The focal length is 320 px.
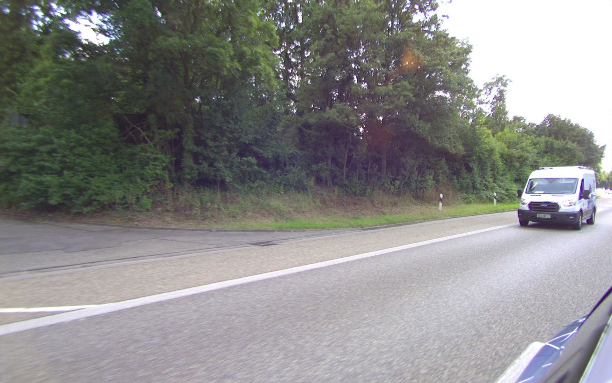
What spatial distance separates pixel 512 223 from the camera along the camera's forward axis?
14148mm

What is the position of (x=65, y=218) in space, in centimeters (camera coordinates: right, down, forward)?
(-695, 87, 929)

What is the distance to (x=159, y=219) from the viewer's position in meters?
9.87

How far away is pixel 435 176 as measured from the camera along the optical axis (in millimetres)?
24265

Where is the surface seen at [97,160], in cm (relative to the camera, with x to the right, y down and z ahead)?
(-625, -80, 967)

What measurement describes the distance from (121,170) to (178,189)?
1.94 metres

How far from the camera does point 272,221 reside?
1150 centimetres

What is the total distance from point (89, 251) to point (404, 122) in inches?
635

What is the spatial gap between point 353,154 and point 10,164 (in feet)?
46.1

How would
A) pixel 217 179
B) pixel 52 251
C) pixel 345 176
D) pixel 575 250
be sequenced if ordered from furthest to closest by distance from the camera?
1. pixel 345 176
2. pixel 217 179
3. pixel 575 250
4. pixel 52 251

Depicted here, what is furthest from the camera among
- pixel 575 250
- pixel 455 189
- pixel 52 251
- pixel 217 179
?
pixel 455 189

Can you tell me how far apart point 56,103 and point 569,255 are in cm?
1554

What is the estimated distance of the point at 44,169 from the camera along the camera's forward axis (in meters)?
9.36

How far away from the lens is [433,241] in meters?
9.08

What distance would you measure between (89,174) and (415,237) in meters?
10.1

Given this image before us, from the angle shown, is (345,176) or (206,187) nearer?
(206,187)

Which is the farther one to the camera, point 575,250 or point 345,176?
point 345,176

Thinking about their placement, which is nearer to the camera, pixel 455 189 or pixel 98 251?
pixel 98 251

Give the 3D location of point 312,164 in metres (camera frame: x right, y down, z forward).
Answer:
(0.53, -1.15, 16.46)

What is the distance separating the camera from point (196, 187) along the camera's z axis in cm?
1198

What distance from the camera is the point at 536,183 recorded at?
14.3 metres

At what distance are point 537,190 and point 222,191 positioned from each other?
13.0m

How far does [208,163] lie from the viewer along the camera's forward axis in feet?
45.9
